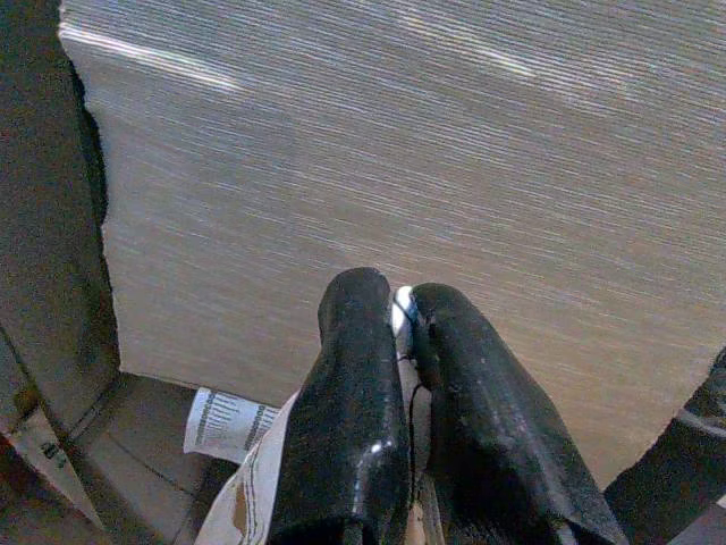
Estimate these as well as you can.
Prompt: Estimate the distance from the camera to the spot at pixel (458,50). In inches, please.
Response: About 6.4 in

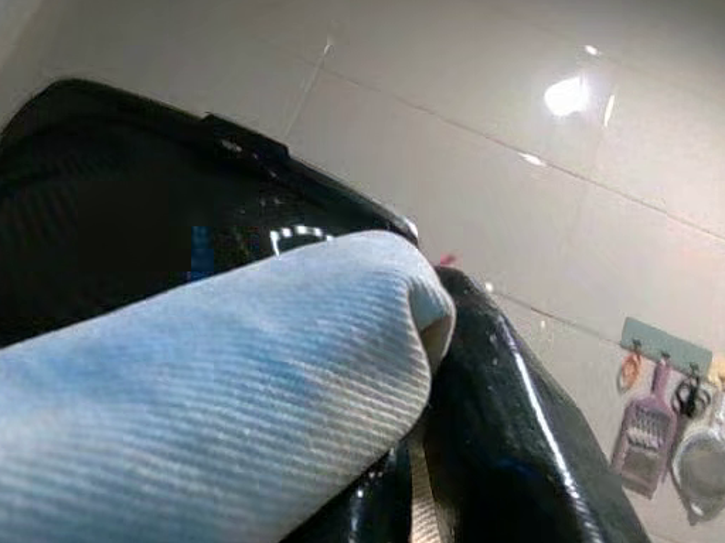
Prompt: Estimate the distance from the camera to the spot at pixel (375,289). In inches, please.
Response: About 2.6 in

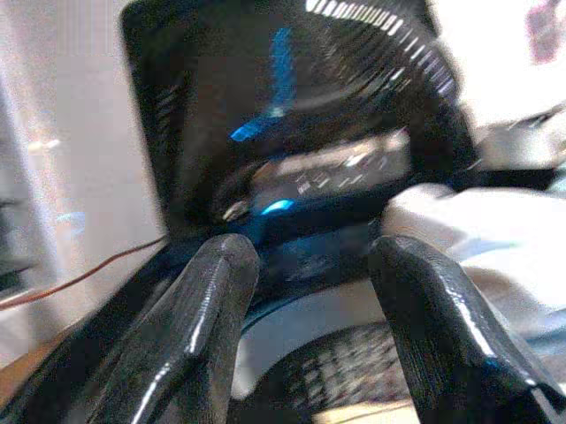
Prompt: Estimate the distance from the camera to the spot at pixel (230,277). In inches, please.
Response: About 3.0 in

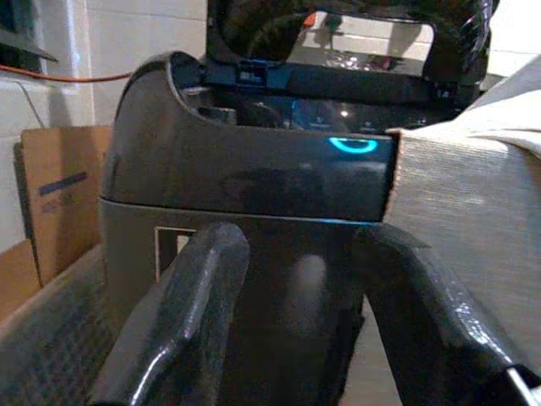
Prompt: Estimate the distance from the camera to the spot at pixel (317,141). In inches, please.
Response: About 8.4 in

